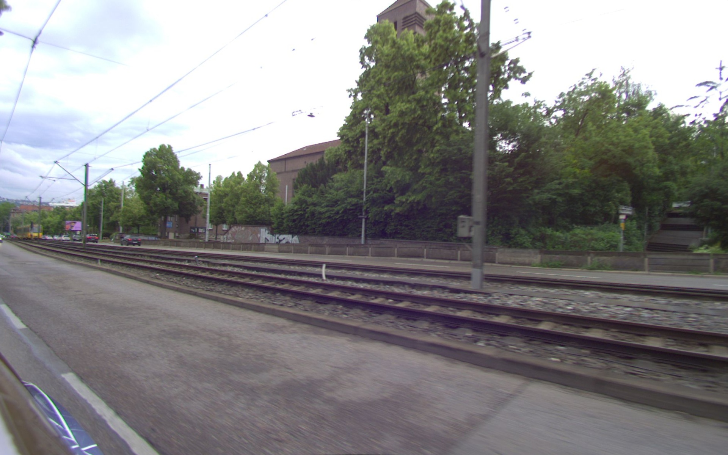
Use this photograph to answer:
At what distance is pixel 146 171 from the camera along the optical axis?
199 ft

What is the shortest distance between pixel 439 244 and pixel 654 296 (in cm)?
1595

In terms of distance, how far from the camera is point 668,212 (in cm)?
4187

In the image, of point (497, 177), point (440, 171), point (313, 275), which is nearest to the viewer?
point (313, 275)

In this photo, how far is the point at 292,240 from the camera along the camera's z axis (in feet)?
113

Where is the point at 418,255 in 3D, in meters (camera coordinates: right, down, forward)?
(3.67, 1.74, 22.96)

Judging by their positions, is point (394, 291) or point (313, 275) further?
point (313, 275)

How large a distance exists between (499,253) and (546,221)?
8177mm

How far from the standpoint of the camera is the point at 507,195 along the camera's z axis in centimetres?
2023

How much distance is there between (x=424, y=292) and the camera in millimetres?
9237

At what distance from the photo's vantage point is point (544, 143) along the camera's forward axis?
19.7m

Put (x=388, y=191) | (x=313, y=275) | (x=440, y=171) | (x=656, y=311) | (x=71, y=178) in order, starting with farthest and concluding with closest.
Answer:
(x=71, y=178) → (x=388, y=191) → (x=440, y=171) → (x=313, y=275) → (x=656, y=311)

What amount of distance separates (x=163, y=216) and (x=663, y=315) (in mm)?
65819

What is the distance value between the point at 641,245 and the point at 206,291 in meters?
28.3

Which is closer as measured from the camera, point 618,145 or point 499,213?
point 499,213

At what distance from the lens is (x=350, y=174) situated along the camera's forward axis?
32.9 meters

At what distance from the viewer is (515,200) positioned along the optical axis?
2134 centimetres

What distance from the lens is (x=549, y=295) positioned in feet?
26.5

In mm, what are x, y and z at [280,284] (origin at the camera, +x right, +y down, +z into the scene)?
(-2195, 1587, 10606)

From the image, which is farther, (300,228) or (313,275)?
(300,228)

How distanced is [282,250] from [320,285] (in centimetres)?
2201

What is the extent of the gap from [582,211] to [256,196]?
1567 inches

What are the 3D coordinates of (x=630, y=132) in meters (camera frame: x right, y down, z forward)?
(15.51, -5.20, 21.59)
